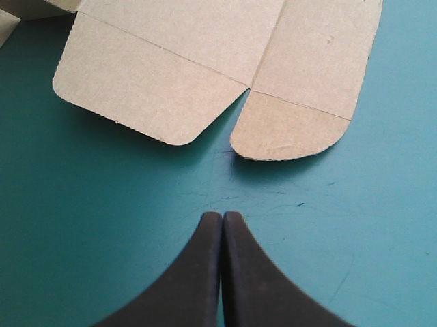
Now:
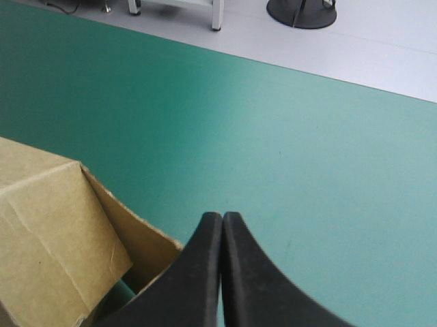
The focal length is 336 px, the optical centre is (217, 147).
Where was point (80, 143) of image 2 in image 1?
out of view
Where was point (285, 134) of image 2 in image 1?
out of view
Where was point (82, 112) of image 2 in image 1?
out of view
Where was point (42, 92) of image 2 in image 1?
out of view
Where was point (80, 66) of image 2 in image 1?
out of view
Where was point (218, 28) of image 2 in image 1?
out of view
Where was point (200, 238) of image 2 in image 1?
on the gripper
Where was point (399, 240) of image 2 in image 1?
out of view
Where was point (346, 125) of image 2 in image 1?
out of view
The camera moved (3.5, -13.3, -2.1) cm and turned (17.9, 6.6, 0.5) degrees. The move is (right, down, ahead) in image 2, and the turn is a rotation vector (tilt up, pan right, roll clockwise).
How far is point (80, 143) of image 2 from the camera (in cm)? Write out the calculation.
Match in image 1: out of view, so can't triangulate
Depth ≈ 50.7 cm
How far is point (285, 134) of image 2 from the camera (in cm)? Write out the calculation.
Match in image 1: out of view, so can't triangulate
Depth ≈ 54.1 cm
